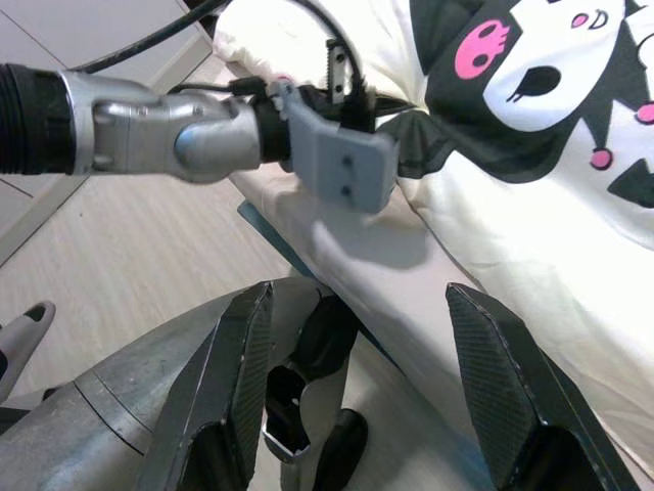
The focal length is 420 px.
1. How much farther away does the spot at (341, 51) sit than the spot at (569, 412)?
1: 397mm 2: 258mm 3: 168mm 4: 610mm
3
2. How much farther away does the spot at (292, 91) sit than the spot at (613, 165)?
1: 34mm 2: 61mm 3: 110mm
2
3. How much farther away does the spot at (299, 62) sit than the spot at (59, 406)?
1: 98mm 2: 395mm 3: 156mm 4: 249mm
1
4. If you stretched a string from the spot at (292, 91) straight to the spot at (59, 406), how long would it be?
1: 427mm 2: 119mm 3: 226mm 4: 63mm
3
